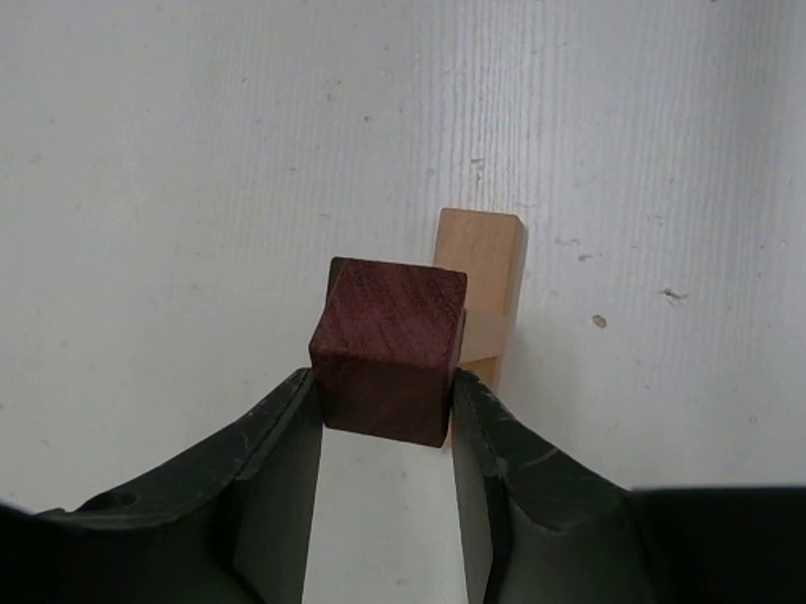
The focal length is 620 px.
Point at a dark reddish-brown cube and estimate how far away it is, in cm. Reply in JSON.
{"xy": [383, 348], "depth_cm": 12.7}
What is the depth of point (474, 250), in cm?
23.3
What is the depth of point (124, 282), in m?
0.294
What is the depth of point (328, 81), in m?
0.266
